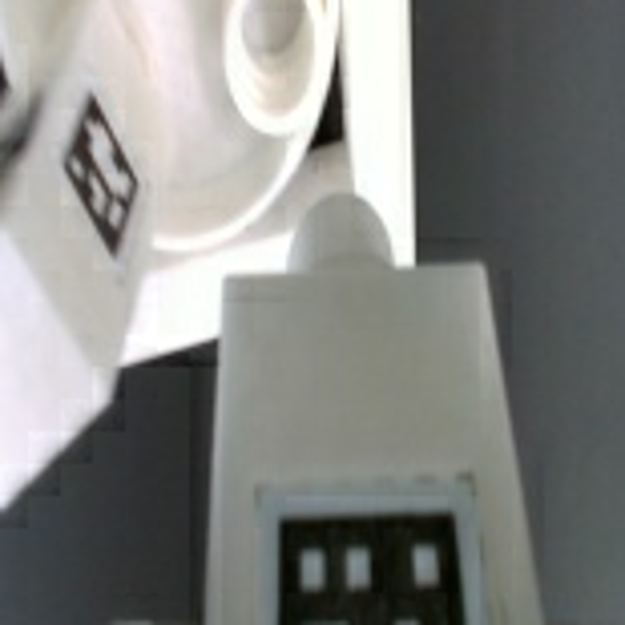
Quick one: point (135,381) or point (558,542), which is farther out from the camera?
point (558,542)
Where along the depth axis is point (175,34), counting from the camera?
8.7 in
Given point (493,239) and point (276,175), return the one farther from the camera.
point (493,239)
